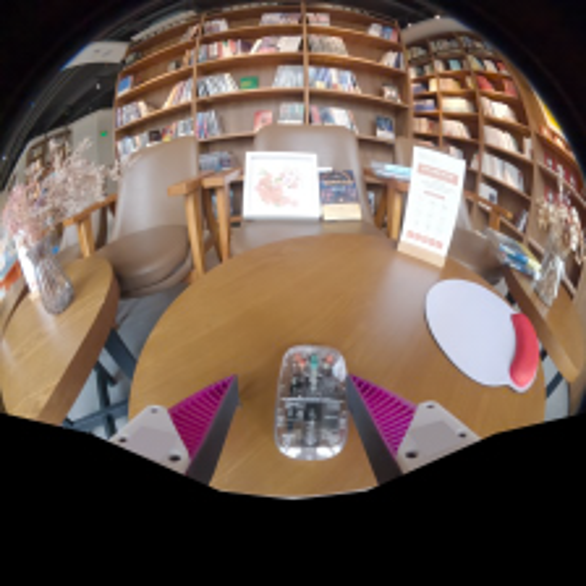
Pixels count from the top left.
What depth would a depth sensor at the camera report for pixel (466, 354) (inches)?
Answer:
8.6 inches
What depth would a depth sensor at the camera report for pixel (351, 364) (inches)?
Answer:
8.9 inches
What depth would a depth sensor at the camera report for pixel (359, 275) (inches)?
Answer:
14.2 inches
